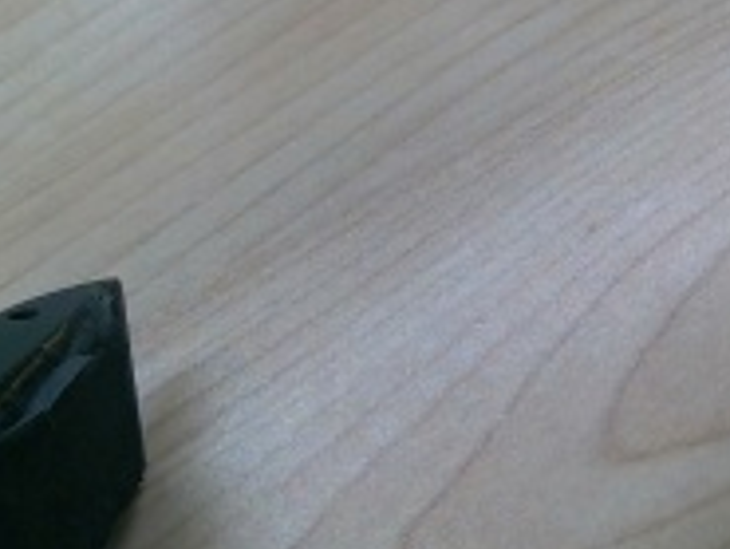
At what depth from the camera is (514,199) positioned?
0.364 feet

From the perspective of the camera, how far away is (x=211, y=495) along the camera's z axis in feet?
0.32

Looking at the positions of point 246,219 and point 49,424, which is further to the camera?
point 246,219

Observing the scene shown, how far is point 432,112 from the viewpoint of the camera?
118 mm

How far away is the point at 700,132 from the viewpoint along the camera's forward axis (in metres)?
0.11

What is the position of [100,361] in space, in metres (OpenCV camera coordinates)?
(-0.024, 0.008, 0.081)

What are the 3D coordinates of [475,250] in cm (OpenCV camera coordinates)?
(1.4, -0.3, 10.8)

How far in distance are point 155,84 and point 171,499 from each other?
0.194 feet

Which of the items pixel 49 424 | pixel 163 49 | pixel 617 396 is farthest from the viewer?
pixel 163 49

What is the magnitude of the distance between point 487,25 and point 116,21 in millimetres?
54

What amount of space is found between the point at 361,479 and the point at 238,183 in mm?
43

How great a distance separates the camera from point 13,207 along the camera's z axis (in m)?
0.12

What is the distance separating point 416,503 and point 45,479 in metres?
0.04

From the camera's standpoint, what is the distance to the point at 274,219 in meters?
0.11

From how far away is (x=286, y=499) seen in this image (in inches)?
3.79

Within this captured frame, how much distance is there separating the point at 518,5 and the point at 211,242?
57 millimetres

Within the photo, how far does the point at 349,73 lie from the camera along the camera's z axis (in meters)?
0.12

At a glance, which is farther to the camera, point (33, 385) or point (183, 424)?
point (183, 424)

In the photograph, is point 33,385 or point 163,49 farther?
point 163,49

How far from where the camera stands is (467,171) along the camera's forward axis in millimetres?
114

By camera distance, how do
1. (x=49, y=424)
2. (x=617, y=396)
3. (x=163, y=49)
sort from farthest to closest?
(x=163, y=49)
(x=617, y=396)
(x=49, y=424)

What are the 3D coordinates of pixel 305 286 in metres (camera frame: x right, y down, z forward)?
(-0.007, 0.002, 0.108)

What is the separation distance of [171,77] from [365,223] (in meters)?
0.04
